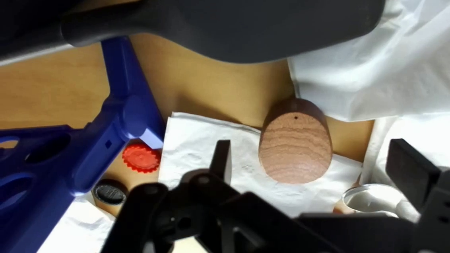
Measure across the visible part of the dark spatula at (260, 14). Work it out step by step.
Physical size ≈ 18.0 cm
Opposite edges: (65, 16), (381, 13)
Size in the image = sqrt((381 - 65)^2 + (16 - 13)^2) = 316 px
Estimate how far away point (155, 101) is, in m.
0.219
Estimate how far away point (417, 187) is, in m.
0.130
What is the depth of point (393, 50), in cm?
17.9
